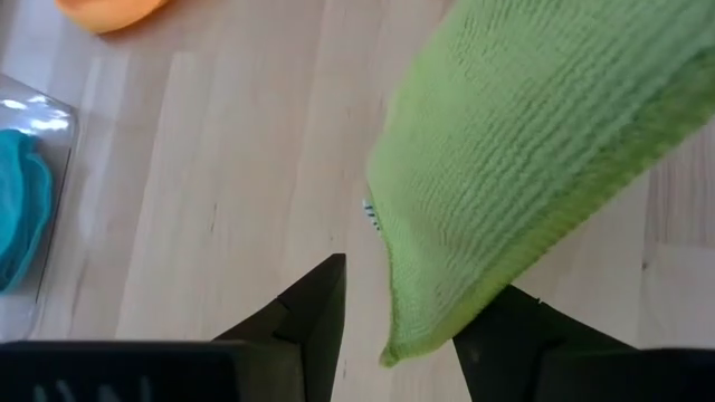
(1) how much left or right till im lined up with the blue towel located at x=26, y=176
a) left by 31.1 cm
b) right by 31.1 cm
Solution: a
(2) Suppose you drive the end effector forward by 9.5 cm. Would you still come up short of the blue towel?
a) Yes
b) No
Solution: a
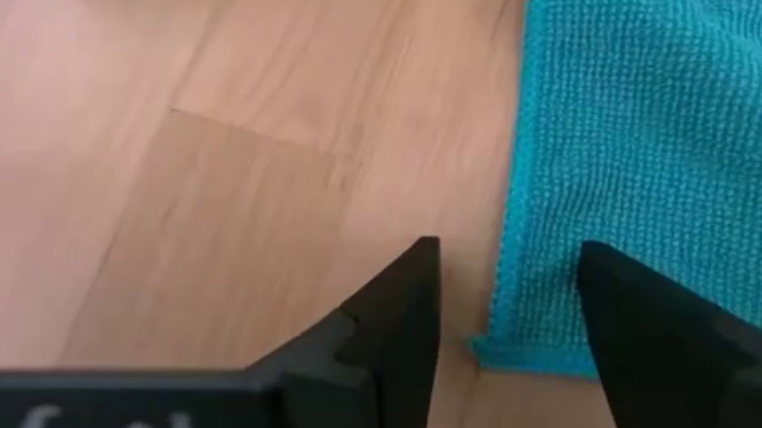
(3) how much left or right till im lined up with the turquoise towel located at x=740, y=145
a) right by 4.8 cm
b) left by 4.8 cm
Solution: a
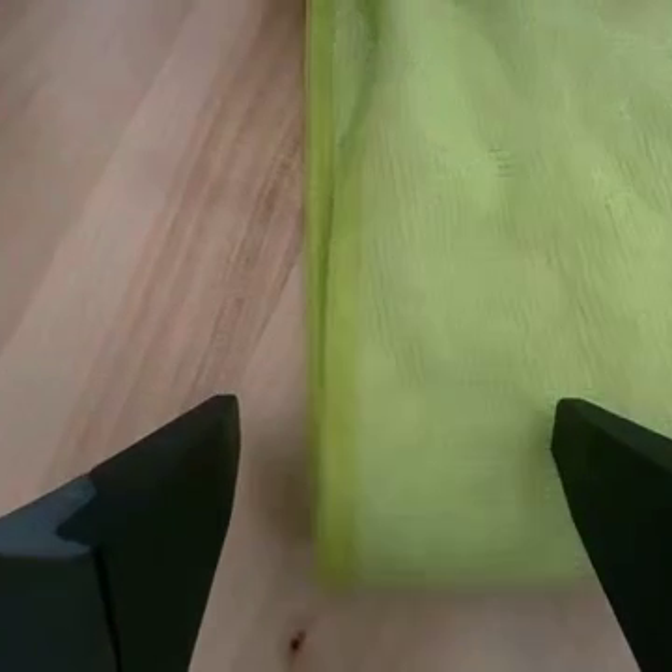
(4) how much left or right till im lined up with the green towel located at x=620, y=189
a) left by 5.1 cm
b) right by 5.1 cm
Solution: b
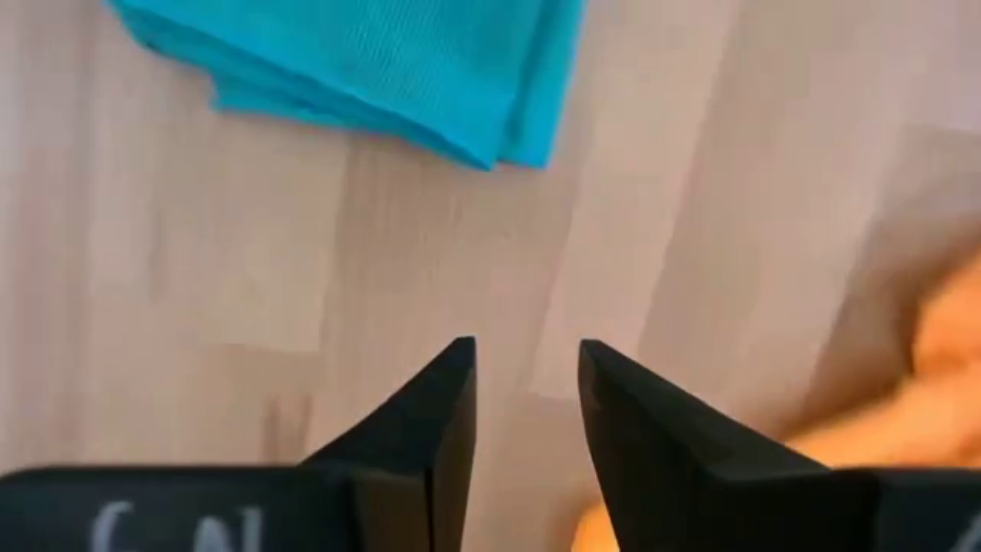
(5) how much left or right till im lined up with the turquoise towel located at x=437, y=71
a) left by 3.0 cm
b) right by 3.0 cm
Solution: a
